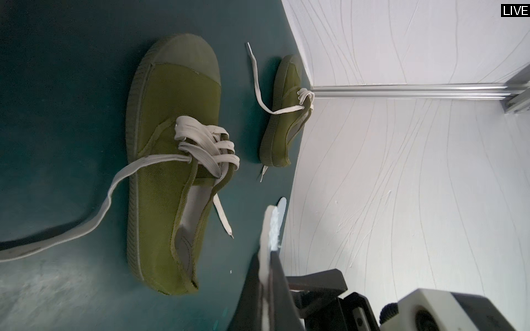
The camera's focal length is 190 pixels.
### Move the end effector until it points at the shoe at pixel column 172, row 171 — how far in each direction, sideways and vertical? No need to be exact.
Left by 84mm and up by 2mm.

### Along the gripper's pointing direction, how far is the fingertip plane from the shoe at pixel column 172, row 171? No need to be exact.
86mm.

